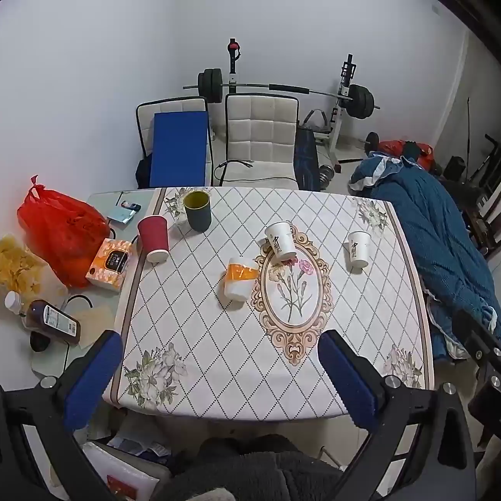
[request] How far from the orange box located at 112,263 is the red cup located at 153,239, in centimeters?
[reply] 13.4 centimeters.
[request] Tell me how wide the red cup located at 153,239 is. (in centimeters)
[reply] 7.9 centimeters.
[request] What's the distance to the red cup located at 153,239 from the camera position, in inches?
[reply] 24.5 inches.
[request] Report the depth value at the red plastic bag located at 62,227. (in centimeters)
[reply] 54.0 centimeters.
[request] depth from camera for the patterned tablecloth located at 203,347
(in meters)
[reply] 0.530 meters.
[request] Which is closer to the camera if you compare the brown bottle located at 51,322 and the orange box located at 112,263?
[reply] The brown bottle.
